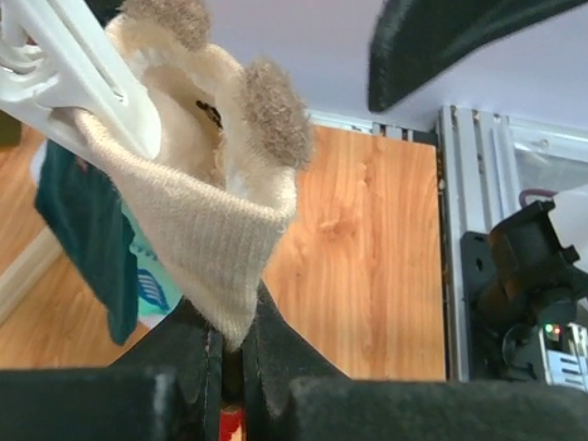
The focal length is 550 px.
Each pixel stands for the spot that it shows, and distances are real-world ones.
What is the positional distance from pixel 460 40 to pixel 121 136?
5.6 centimetres

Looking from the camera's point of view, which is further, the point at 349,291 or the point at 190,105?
the point at 349,291

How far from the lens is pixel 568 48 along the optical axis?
68.2 cm

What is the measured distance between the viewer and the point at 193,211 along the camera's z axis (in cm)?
8.3

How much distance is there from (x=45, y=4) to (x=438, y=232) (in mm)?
594

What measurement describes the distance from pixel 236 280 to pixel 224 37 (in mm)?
671

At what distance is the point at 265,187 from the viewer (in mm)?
87

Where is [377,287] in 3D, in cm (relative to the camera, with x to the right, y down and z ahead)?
(8.4, 7.0, 57.9)

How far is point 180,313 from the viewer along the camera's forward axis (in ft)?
0.352

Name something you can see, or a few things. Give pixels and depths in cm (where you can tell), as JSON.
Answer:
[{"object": "beige animal-face sock", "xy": [222, 224], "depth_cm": 8.3}, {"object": "teal sock", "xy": [90, 224]}]

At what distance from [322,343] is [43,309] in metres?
0.271

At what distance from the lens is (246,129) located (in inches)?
3.55

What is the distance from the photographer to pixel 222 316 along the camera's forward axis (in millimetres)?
97

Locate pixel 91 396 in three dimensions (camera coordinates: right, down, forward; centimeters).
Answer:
(-1.3, 1.1, 3.2)

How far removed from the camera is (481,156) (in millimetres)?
722

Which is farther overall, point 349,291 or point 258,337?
point 349,291

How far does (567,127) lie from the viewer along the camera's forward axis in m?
0.767
